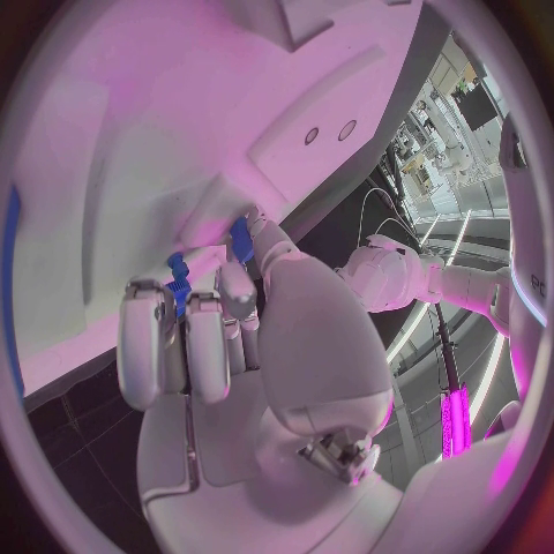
> From this vantage point, how far off is the surface at column 219, row 248? [cm]
16.7 centimetres
> how much farther is the surface at column 242, row 232 compared to the surface at column 155, row 248
[cm]
3.6 centimetres
> Which one is more in the foreground, the surface at column 237, row 163 or the surface at column 195, row 283?
the surface at column 237, row 163
> For this image, determine the depth of the surface at column 232, row 152. [cm]
7.4 centimetres
> Depth reading at the surface at column 267, row 128? [cm]
7.4 centimetres
> Calculate the distance from the surface at column 155, row 248 to the surface at column 195, row 283. [cm]
10.9 centimetres
> distance from the surface at column 237, row 163 to the surface at column 267, row 128? [cm]
2.4 centimetres
